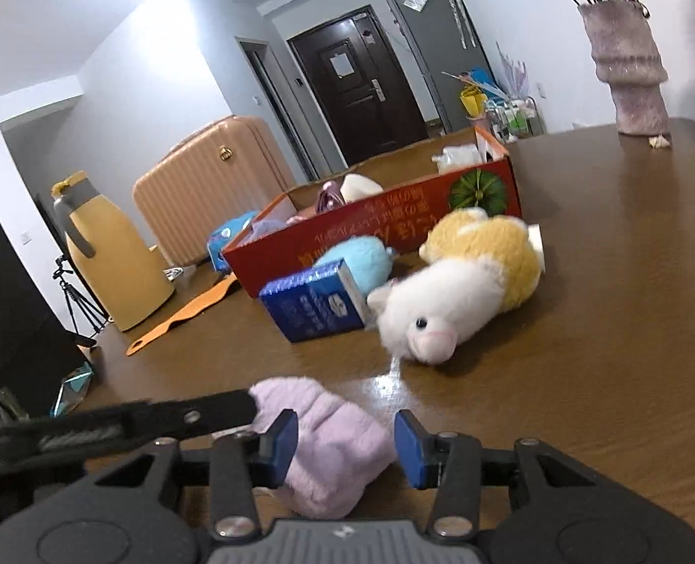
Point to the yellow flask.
<105, 260>

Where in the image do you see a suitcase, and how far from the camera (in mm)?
<215, 181>, 644 millimetres

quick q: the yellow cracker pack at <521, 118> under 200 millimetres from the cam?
can't see any yellow cracker pack

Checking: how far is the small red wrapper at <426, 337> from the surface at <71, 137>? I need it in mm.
not in this picture

